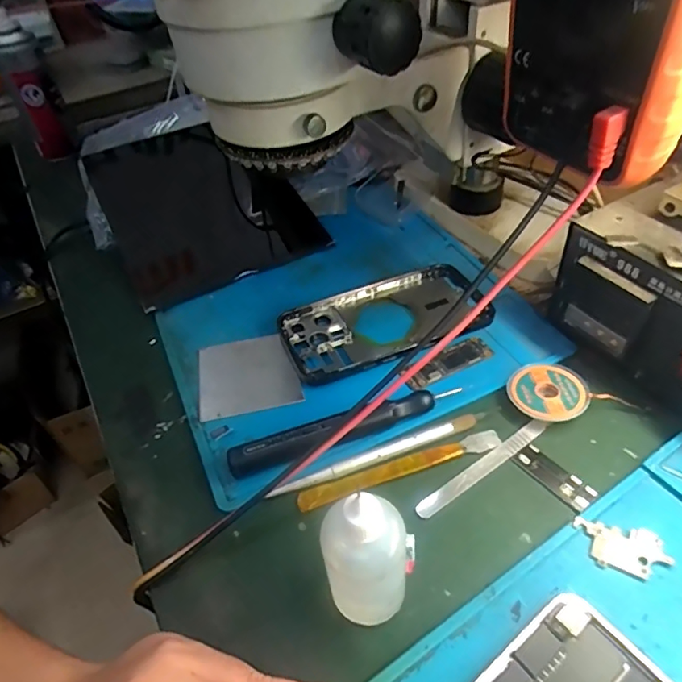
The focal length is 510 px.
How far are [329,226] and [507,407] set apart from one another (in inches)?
9.36

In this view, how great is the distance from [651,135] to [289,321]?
0.784 feet

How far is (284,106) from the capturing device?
275 millimetres

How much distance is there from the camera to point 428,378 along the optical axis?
0.33m

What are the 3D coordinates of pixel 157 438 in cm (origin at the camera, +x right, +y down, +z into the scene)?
(-11.4, 6.0, 31.8)

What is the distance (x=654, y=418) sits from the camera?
30.2cm

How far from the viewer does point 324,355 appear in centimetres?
35.0

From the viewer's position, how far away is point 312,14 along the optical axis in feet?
0.80

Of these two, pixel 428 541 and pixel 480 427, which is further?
pixel 480 427

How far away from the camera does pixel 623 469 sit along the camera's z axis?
28.0 cm

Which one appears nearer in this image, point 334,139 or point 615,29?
point 615,29

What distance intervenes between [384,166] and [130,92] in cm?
42.9

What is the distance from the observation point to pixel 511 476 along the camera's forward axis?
28.2 centimetres

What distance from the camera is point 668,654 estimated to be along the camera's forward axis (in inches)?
8.46

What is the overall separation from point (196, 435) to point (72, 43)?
80.3 centimetres

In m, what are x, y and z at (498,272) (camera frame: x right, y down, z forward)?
(0.125, -0.054, 0.407)

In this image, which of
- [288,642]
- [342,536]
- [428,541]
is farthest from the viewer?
[428,541]

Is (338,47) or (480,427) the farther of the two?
(480,427)

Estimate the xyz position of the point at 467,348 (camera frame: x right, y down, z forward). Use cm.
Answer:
(8.6, 0.5, 34.6)

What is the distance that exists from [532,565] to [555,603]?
0.02 m

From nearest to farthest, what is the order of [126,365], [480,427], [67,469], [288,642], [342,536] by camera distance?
1. [342,536]
2. [288,642]
3. [480,427]
4. [126,365]
5. [67,469]

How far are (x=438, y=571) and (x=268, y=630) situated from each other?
0.09 m

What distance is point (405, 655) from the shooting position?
0.22 m
